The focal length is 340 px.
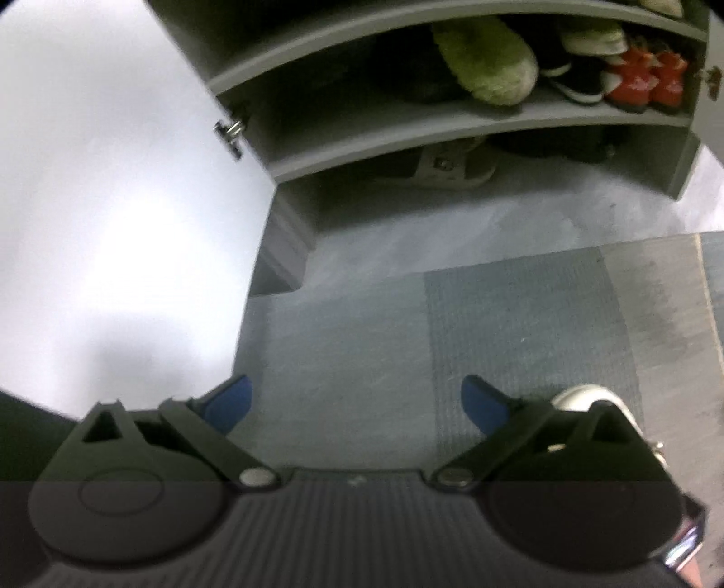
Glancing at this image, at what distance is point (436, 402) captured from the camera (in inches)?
17.16

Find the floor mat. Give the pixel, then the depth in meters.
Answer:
(521,317), 0.450 meters

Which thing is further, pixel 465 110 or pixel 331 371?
pixel 331 371

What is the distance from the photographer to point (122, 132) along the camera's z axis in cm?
21.9

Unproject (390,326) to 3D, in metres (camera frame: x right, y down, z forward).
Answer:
(0.043, 0.032, 0.510)

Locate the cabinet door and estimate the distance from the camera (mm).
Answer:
[113,181], 219 mm

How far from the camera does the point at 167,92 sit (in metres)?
0.27

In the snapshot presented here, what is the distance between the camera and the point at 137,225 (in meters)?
0.25

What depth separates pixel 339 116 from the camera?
1.587 ft

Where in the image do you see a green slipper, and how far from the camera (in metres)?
[489, 59], 0.325 metres

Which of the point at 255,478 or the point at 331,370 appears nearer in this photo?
the point at 255,478

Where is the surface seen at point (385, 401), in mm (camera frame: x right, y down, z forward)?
(33, 135, 458)

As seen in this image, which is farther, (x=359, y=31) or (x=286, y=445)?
(x=286, y=445)

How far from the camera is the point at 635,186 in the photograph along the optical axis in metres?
0.47

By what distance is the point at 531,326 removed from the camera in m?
0.44

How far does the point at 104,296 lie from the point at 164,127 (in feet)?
0.61

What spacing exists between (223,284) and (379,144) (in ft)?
0.91

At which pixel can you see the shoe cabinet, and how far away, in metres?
(407,136), 0.415 metres

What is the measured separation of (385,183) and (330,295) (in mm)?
263

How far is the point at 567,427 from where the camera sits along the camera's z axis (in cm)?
8.0

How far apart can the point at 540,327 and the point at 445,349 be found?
0.14 metres
